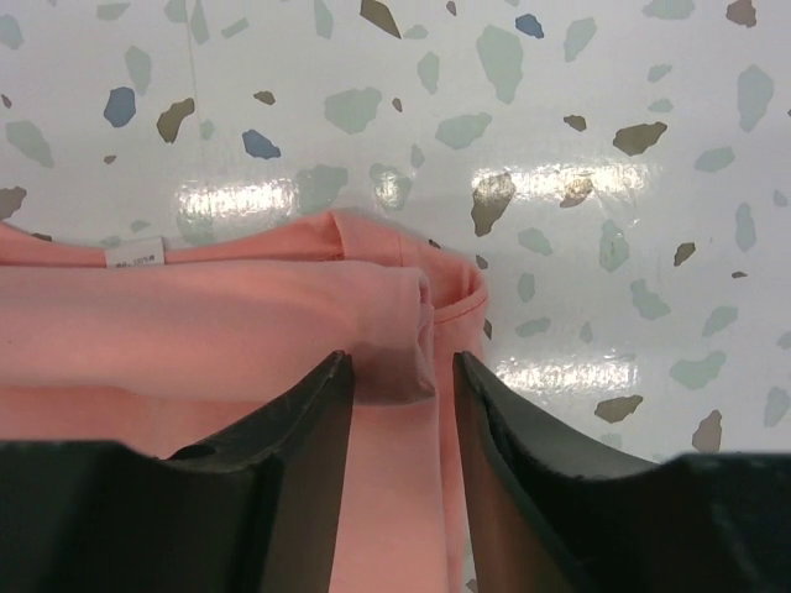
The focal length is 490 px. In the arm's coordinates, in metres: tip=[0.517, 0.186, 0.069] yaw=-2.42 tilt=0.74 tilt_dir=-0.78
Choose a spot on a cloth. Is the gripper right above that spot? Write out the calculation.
Cloth: pixel (150, 357)
Where the gripper would land: (403, 352)
Offset right in the picture ≈ -0.089 m
Offset up in the picture ≈ -0.003 m
Picture right, in the arm's axes = (cos(yaw), sin(yaw)) = (cos(-2.42), sin(-2.42)) = (-0.751, -0.661)
Picture up, in the arm's axes = (-sin(yaw), cos(yaw)) = (0.661, -0.751)
Move = offset right * picture right + offset up * picture up = -0.089 * (-0.751, -0.661) + (-0.003) * (0.661, -0.751) = (0.065, 0.061) m
Goal = tip + move = (0.517, 0.186) + (0.065, 0.061) = (0.582, 0.247) m
Length of the move = sqrt(0.065^2 + 0.061^2) = 0.089 m
Lined up (within 0.02 m)? 0.089 >= 0.02, so no
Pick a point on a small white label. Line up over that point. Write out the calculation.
Small white label: pixel (146, 252)
Where the gripper would land: (403, 352)
Offset right in the picture ≈ -0.109 m
Offset up in the picture ≈ 0.032 m
Picture right, in the arm's axes = (cos(yaw), sin(yaw)) = (cos(-2.42), sin(-2.42)) = (-0.751, -0.661)
Picture up, in the arm's axes = (-sin(yaw), cos(yaw)) = (0.661, -0.751)
Move = offset right * picture right + offset up * picture up = -0.109 * (-0.751, -0.661) + 0.032 * (0.661, -0.751) = (0.103, 0.048) m
Goal = tip + move = (0.517, 0.186) + (0.103, 0.048) = (0.620, 0.234) m
Length of the move = sqrt(0.103^2 + 0.048^2) = 0.114 m
Lined up already (within 0.02 m)? 0.114 >= 0.02, so no
